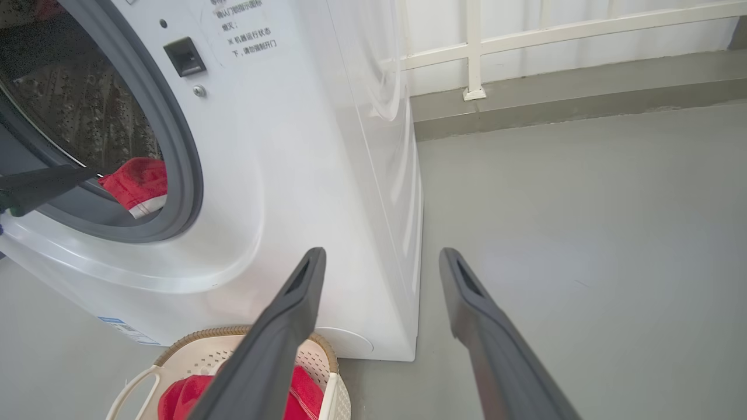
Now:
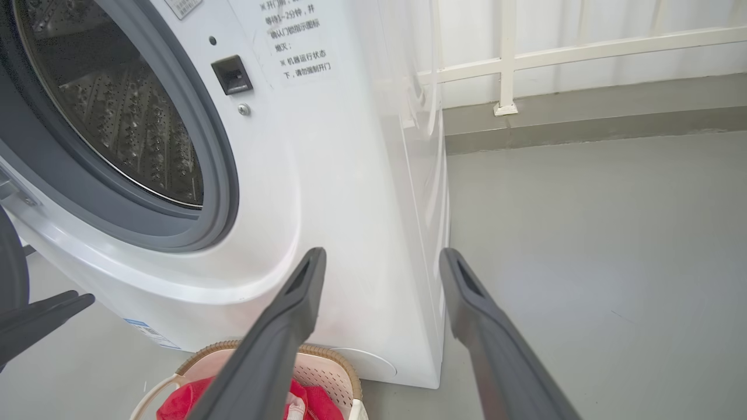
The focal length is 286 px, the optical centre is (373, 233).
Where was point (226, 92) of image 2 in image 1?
[180, 74]
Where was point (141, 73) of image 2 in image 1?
[100, 65]
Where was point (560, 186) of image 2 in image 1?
[527, 167]
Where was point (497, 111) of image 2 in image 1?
[466, 96]
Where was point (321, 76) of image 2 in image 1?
[268, 53]
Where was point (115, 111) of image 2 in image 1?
[74, 105]
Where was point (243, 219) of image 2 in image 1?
[209, 204]
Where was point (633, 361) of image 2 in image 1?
[593, 324]
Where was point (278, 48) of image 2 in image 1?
[224, 27]
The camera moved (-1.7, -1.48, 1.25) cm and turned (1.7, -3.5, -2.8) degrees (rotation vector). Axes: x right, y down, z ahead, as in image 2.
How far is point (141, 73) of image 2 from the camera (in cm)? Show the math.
Same point in image 1: (100, 65)
Lens distortion: too large to triangulate
Depth: about 55.3 cm
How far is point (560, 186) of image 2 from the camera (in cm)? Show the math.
Same point in image 1: (527, 167)
Lens distortion: small
With the camera's turn undone = (527, 167) rotated by (-1.7, 3.5, 2.8) degrees = (552, 182)
Disparity in x = 552 - 560 = -8 px, too small to triangulate
Depth: about 76.2 cm
